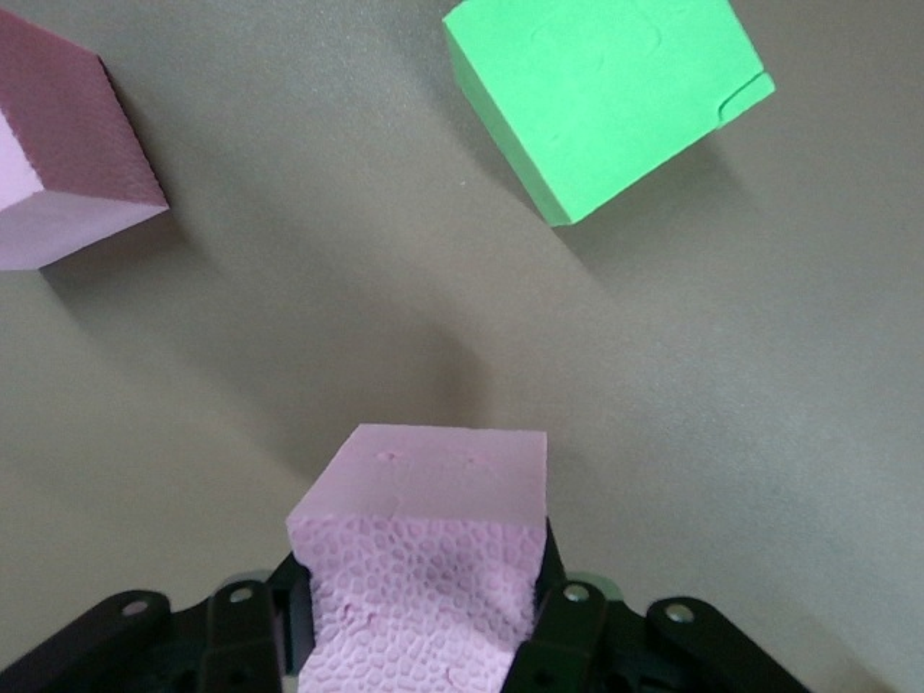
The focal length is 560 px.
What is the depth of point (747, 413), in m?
0.216
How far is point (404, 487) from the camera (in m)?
0.136
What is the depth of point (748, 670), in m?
0.091
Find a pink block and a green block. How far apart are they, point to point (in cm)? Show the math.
Pink block: at (419, 530), depth ~ 12.3 cm
Green block: at (588, 90), depth ~ 14.1 cm
Difference in the image plane ~ 11.4 cm
Depth difference = 14.1 - 12.3 = 1.8 cm
Distance = sqrt(difference in the image plane**2 + depth difference**2) = sqrt(11.4**2 + 1.8**2) = 11.5 cm
